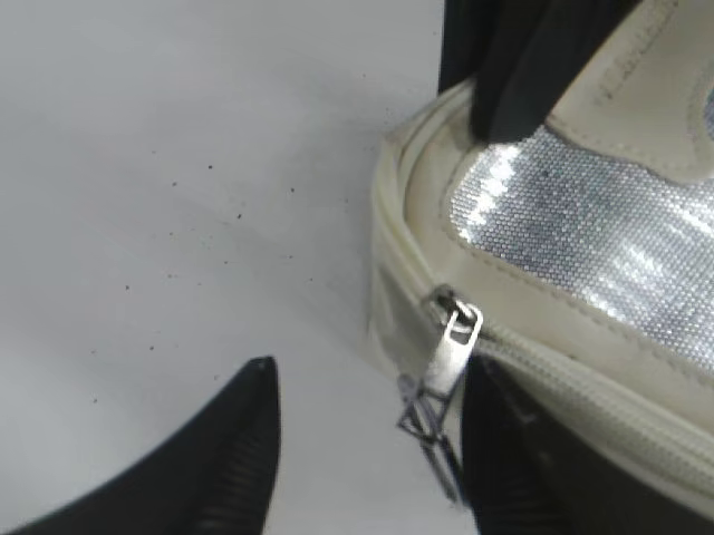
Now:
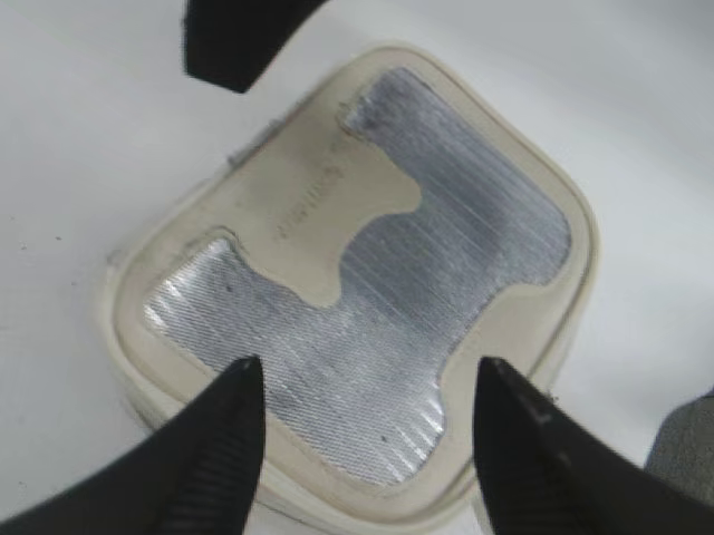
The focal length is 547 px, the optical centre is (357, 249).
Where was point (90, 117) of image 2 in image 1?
[216, 36]
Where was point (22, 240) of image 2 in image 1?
[174, 188]
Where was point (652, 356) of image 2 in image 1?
out of view
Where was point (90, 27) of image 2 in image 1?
out of view
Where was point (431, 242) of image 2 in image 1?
out of view
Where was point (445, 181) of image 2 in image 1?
out of view
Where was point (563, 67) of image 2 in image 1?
out of view
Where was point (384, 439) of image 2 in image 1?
out of view
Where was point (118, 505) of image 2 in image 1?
on the gripper
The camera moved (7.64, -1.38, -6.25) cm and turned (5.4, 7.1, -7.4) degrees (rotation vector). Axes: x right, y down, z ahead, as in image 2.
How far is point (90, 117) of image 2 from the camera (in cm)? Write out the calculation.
Same point in image 1: (216, 36)
Lens distortion: small
Without the rotation = (216, 36) rotated by (-5.4, -7.1, 7.4) degrees = (173, 66)
Parallax in x = 173 - 90 = 83 px
Pixels from centre = 173 - 357 = -184 px
Depth = (focal length · move right - pixels from centre · move ahead) / parallax = (547 · 7.64 - (-184) · (-6.25)) / 83 = (4179.08 - 1150) / 83 = 3029.08 / 83 = 36.5 cm
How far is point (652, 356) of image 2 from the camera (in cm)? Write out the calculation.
Same point in image 1: out of view, so can't triangulate
Depth ≈ 37.3 cm
